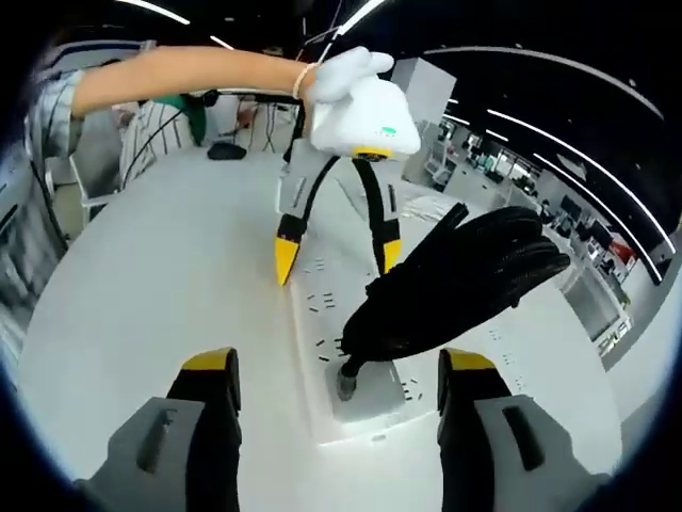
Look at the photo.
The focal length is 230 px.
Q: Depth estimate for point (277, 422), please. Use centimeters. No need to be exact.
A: 12 centimeters.
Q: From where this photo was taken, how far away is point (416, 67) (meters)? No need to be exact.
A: 2.83 meters.
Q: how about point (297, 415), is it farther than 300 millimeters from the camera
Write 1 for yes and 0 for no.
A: 0
